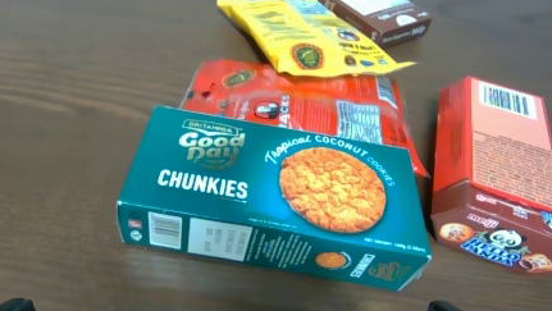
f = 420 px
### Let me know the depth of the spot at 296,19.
383 millimetres

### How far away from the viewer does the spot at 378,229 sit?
222 millimetres

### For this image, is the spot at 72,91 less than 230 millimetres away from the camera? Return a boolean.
false

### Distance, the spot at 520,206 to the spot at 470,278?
52 millimetres

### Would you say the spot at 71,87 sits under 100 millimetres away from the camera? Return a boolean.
false

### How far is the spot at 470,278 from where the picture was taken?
266 millimetres

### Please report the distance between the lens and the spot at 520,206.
257 millimetres

